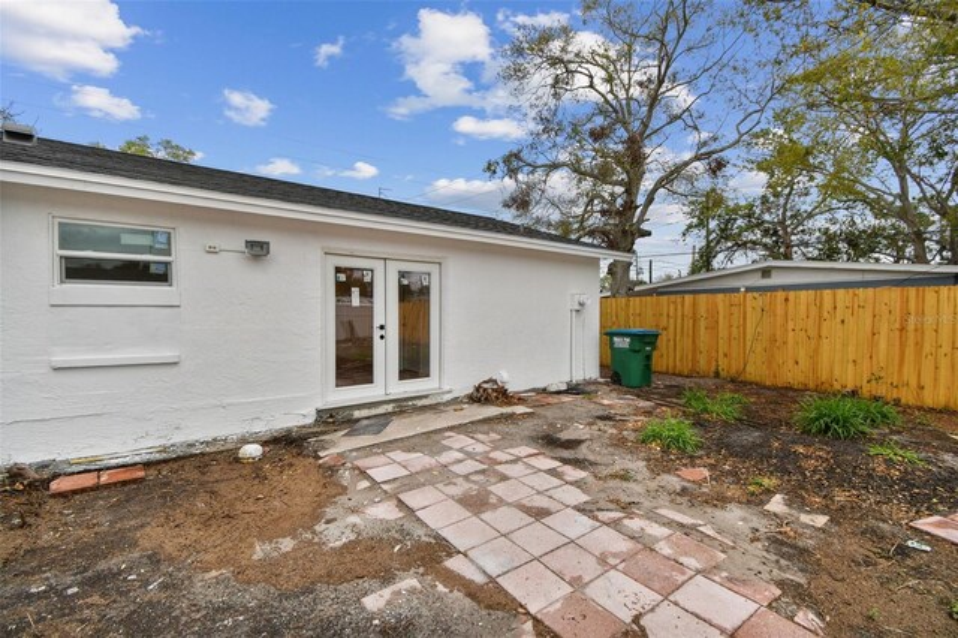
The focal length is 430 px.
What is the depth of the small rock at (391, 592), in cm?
218.8
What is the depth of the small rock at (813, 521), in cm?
303.1
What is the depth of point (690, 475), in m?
3.816
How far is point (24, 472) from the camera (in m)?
3.518
